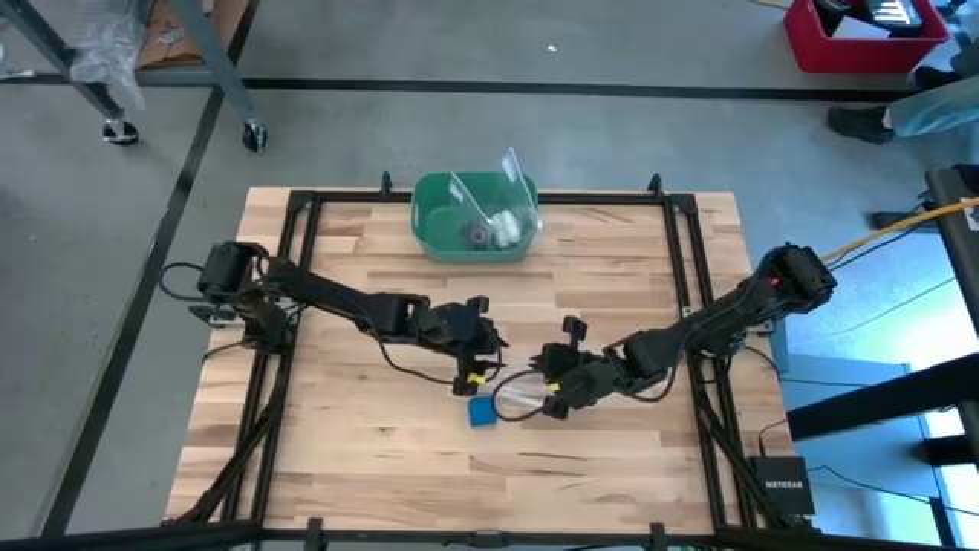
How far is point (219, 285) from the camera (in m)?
0.675
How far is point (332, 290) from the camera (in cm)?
73.0
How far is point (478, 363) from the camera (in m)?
0.868
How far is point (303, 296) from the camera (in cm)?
70.0
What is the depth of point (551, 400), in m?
0.839
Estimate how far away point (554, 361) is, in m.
0.810
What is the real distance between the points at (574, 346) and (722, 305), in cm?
27.5
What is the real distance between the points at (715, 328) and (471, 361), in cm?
40.1
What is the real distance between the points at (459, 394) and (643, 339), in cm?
32.4
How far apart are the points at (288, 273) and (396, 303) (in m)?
0.174
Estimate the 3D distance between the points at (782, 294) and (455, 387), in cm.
54.2
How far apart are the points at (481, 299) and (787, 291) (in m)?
0.487
